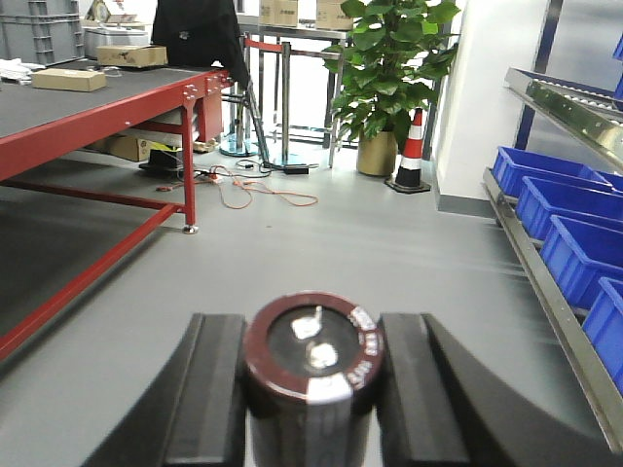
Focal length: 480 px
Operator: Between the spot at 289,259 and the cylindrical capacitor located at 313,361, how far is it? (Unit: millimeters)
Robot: 2156 millimeters
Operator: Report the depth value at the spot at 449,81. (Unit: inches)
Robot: 120.9 inches
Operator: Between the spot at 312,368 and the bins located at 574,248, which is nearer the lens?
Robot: the spot at 312,368
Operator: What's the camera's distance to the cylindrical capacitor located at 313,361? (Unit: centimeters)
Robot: 9.5 centimeters
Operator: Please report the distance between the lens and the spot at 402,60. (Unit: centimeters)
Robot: 294.3 centimeters
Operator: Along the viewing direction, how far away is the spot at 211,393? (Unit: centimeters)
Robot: 8.7 centimeters
